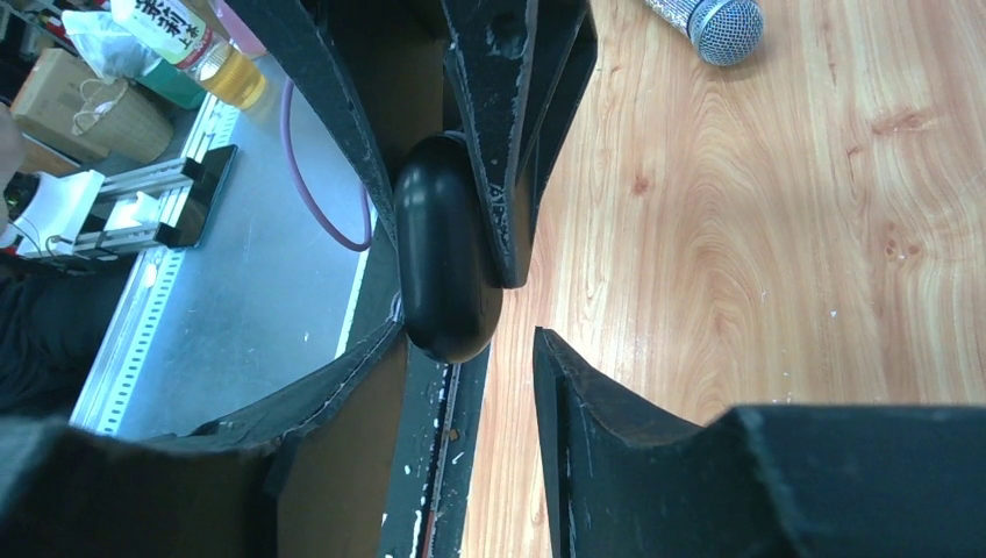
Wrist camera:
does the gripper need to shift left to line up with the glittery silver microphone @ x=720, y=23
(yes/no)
No

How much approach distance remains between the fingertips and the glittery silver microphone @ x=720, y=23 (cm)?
29.9 cm

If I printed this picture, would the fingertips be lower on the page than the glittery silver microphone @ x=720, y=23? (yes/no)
Yes

